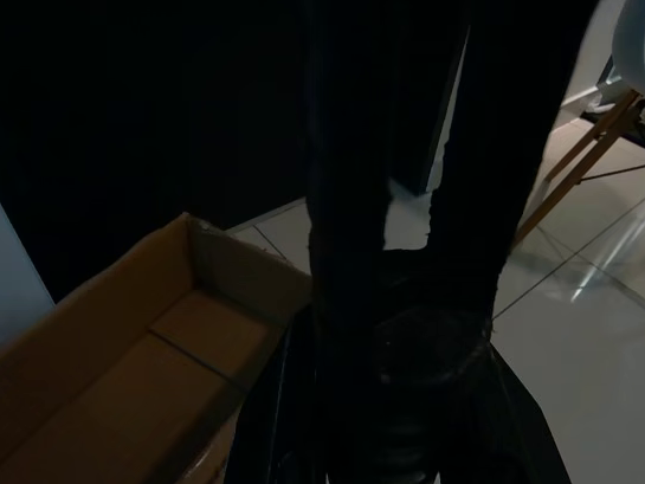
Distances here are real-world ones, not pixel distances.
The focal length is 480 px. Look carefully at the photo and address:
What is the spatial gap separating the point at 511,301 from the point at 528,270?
95mm

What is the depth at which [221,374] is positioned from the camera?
759 mm

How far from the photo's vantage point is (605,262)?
98.2cm

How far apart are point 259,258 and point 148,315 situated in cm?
22.3

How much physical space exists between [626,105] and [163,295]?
0.905m

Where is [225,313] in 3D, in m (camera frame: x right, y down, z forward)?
(-0.169, 0.124, 0.842)

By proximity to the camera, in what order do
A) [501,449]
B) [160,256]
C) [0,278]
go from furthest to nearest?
1. [160,256]
2. [0,278]
3. [501,449]

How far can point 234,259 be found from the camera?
0.775m

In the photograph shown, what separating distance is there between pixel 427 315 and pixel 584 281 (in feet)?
3.355

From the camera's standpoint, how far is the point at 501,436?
65mm

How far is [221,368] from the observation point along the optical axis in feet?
2.511

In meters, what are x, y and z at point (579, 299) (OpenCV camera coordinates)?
(0.501, 0.112, 0.913)

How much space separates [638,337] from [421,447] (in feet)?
3.237

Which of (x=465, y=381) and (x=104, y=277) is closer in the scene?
(x=465, y=381)

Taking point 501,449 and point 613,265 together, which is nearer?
point 501,449

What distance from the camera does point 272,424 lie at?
0.064 m

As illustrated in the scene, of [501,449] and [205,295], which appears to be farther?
[205,295]

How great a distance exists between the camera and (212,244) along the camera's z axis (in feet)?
2.560

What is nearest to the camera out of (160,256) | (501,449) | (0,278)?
(501,449)

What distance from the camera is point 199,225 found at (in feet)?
2.509

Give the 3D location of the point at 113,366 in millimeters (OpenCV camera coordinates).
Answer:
(-328, 194, 756)

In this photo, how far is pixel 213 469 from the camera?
23.26 inches

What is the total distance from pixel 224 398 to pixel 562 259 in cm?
72.8
